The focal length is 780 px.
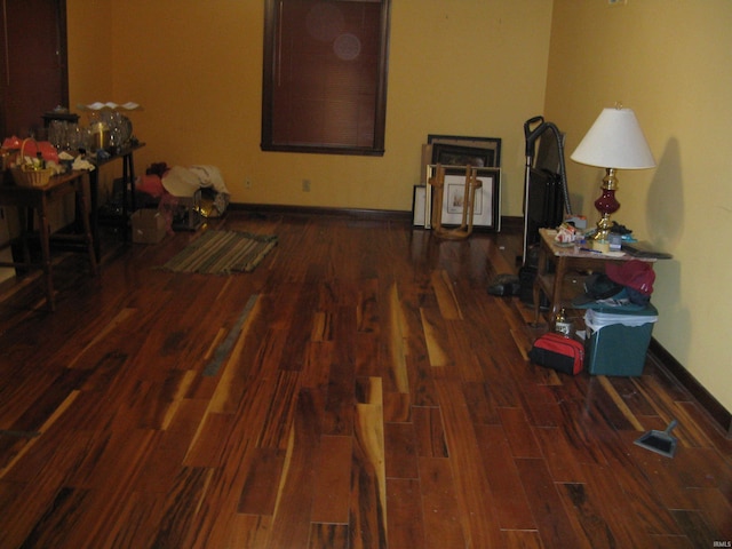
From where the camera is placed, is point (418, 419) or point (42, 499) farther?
point (418, 419)

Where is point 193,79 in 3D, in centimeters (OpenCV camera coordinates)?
(-161, -182, 731)

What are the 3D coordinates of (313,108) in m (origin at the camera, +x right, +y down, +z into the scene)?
(-0.49, -1.56, 7.33)

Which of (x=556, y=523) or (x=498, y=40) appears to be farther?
(x=498, y=40)

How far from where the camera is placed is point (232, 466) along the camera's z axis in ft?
9.61

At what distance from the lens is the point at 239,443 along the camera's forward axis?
3.10 m

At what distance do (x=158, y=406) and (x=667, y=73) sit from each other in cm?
320

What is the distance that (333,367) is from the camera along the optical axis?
3898 millimetres

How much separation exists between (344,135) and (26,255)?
10.8 ft

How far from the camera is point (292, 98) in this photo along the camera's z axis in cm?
732

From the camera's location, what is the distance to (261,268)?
5.64m

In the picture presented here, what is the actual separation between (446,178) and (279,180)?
163cm

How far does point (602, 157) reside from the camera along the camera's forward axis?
393cm

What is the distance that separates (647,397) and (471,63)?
4370 millimetres

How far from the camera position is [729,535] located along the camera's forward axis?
2.62 metres

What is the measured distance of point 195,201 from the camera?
6.84 meters

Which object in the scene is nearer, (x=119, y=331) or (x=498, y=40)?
(x=119, y=331)

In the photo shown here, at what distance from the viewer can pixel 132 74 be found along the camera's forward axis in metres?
7.30

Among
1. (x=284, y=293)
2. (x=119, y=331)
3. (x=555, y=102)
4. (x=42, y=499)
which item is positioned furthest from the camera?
(x=555, y=102)

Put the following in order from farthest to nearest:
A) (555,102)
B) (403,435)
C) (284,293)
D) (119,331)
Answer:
1. (555,102)
2. (284,293)
3. (119,331)
4. (403,435)

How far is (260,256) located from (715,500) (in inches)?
149

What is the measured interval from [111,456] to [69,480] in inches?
8.0

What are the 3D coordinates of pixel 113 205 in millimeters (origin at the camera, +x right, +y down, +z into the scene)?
(-2126, -583, 6602)
